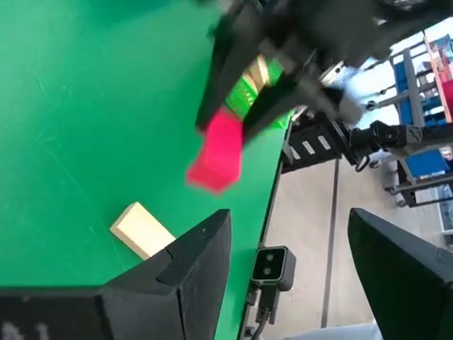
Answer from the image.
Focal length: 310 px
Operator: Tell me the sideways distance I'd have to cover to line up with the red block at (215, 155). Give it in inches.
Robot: 1.6 in to the left
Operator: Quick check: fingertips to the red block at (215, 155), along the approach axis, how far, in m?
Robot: 0.108 m
